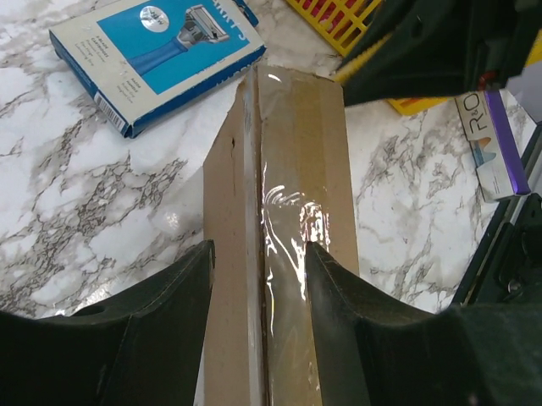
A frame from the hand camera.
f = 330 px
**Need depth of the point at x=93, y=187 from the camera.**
Roughly 31.5 cm from the viewpoint.

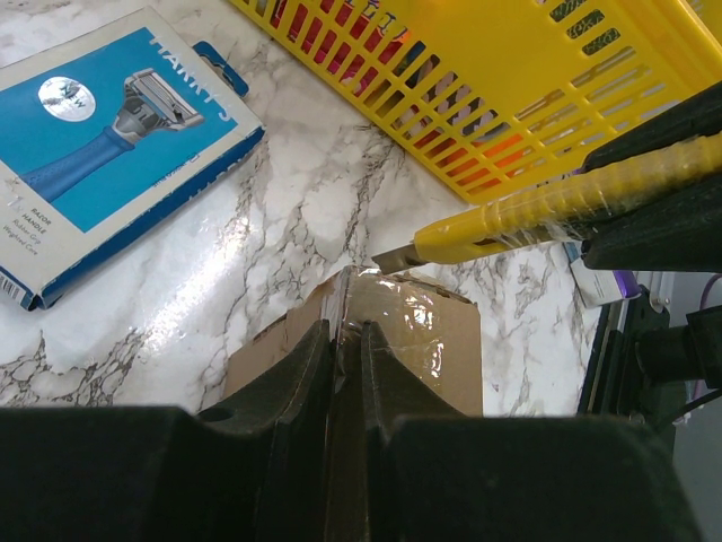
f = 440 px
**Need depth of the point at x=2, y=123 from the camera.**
Roughly 24.9 cm from the viewpoint.

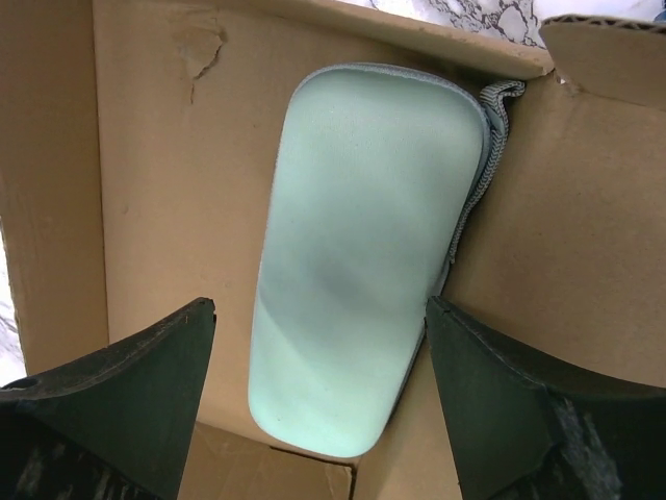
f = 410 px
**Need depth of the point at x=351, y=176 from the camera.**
Roughly 13.9 cm from the viewpoint.

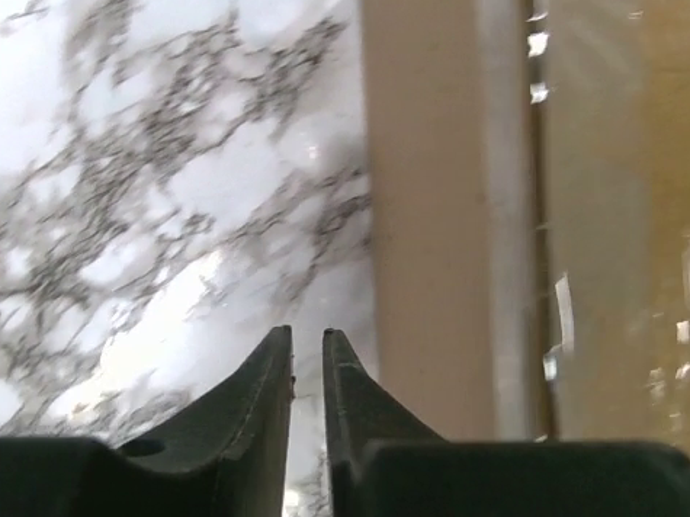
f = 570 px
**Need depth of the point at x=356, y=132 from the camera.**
Roughly 29.7 cm from the viewpoint.

